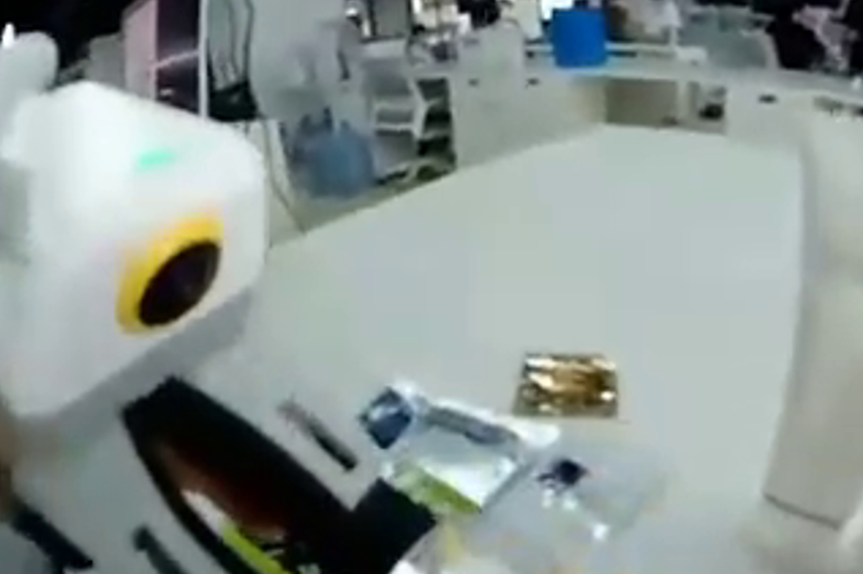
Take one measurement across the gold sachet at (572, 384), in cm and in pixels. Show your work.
Physical size ≈ 6.5 cm
Edges: (518, 384), (619, 384)
Size in the image = 619 - 518 = 101 px
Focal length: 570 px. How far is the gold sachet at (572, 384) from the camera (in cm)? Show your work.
Depth = focal length × physical size / size in the image = 570 × 6.5 / 101 = 36.7 cm
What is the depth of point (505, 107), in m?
2.829
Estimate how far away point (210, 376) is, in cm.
14.1
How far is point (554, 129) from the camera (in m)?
2.749
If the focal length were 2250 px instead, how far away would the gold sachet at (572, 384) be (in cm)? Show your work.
Depth = focal length × physical size / size in the image = 2250 × 6.5 / 101 = 144.8 cm
